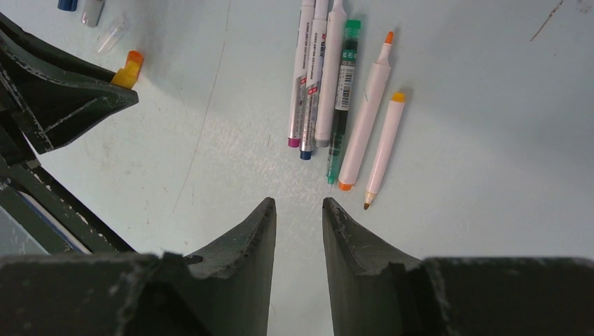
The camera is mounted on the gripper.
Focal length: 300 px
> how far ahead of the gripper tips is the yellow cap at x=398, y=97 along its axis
around 79 millimetres
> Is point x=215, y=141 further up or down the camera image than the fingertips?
up
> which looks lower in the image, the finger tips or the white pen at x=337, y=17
the finger tips
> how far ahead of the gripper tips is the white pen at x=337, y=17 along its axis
around 121 millimetres
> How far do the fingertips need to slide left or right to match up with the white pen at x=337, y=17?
26 millimetres to the right
